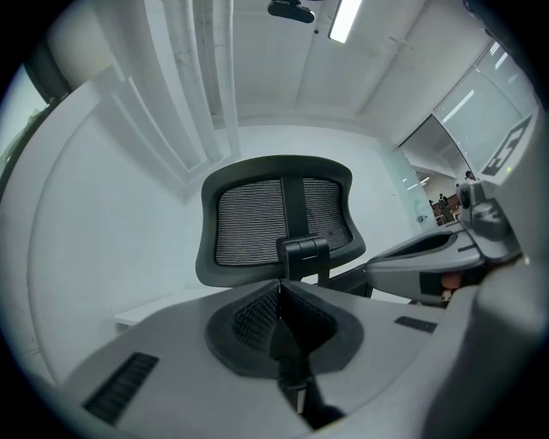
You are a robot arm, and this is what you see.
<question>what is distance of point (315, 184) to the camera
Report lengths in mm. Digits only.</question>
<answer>200</answer>
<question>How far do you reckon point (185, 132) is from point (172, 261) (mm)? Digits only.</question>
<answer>972</answer>
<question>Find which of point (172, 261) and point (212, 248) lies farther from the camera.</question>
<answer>point (172, 261)</answer>
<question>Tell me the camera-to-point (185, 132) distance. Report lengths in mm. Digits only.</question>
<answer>787</answer>
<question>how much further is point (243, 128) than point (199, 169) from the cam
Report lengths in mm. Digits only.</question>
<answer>283</answer>
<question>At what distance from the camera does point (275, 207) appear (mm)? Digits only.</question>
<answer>184</answer>
